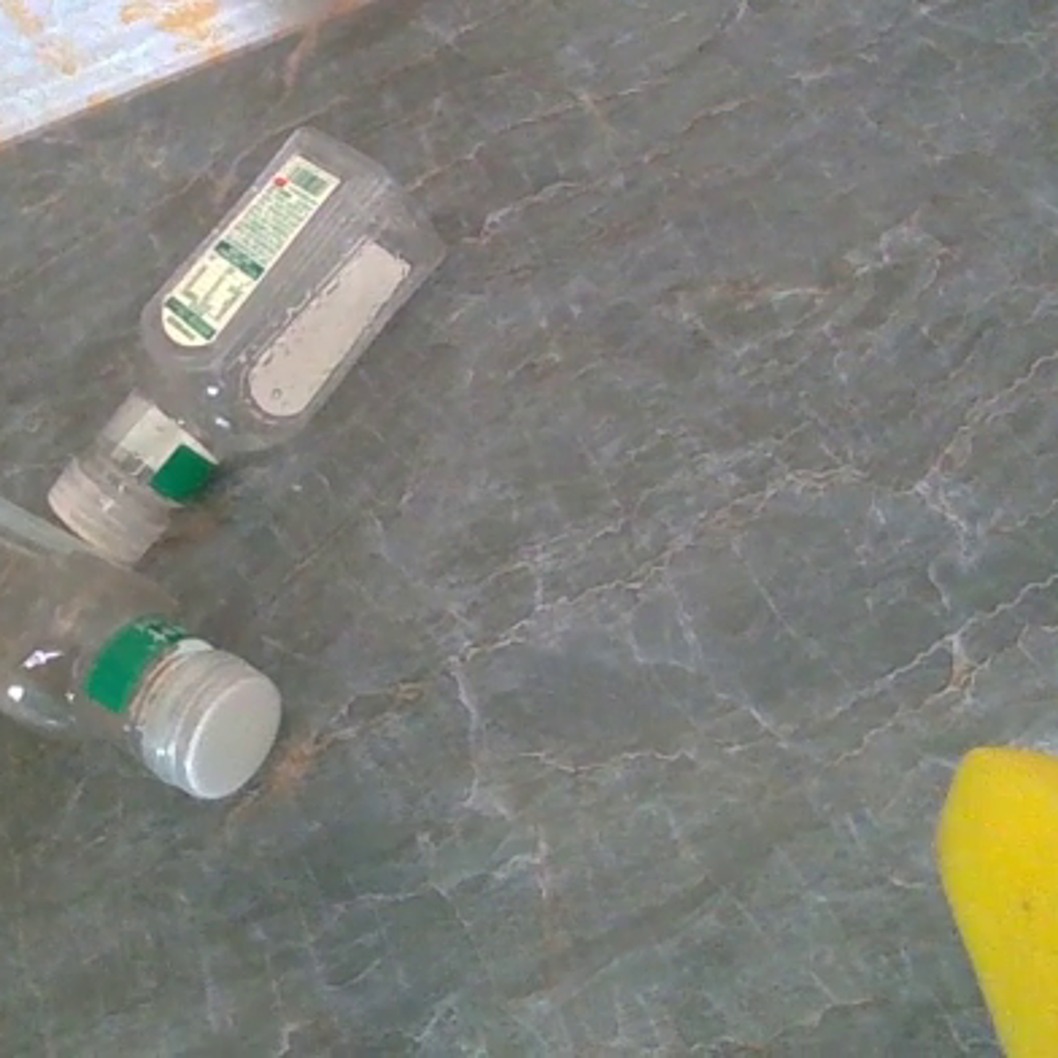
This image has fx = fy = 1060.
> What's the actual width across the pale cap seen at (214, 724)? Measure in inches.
Close to 1.6 inches.
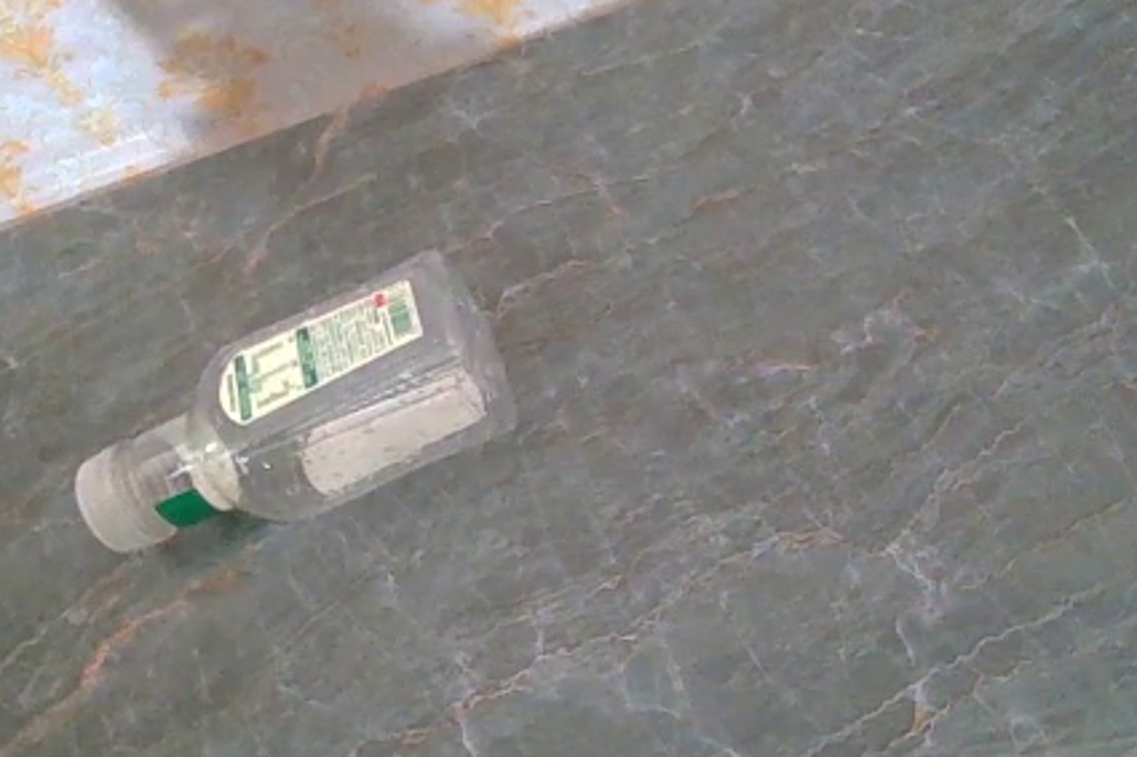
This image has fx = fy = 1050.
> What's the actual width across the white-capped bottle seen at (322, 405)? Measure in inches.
Close to 2.8 inches.
